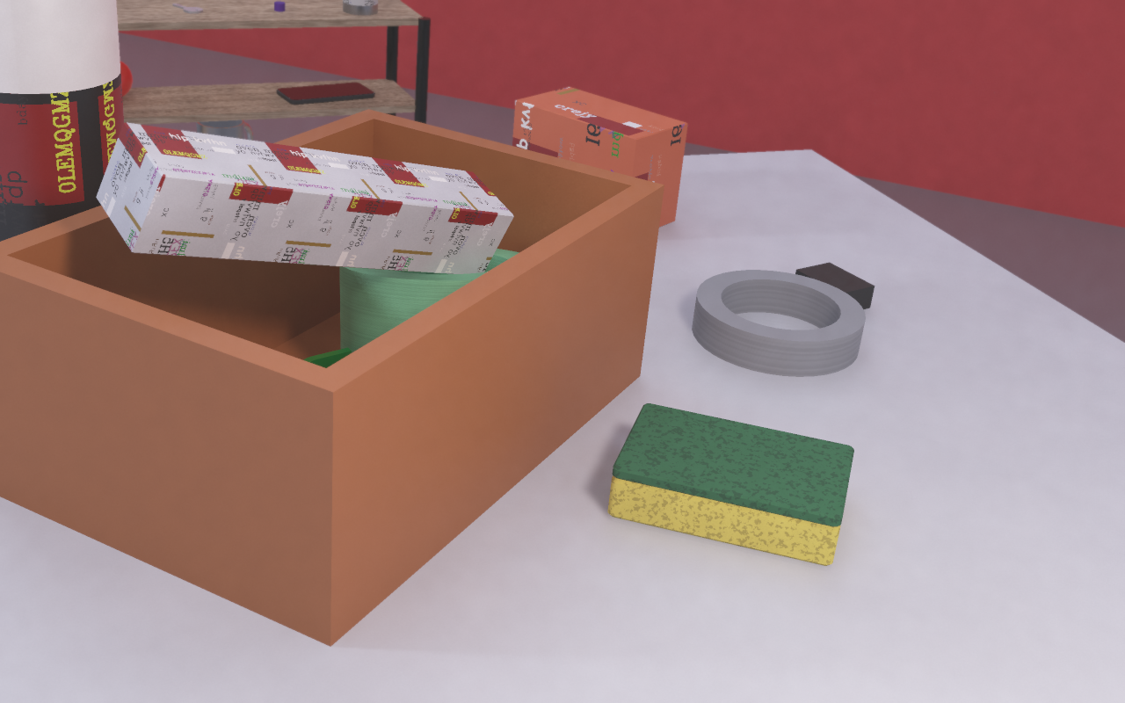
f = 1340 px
the depth at the sponge seen at (x=732, y=483) (cm)? Return JSON.
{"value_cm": 63.8}

Give the depth of the box seen at (x=295, y=205) relative to the camera. Measure in cm. Return JSON.
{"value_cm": 60.2}

Where along the depth axis is point (x=1046, y=664), counting from the camera (cm)? Return JSON.
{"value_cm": 58.2}

Report the depth difference of point (x=24, y=229) with respect to point (x=133, y=523). Measure in cm. Return JSON.
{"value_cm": 11.9}

What's the depth to point (x=642, y=317) (cm)? Return JSON.
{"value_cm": 76.9}

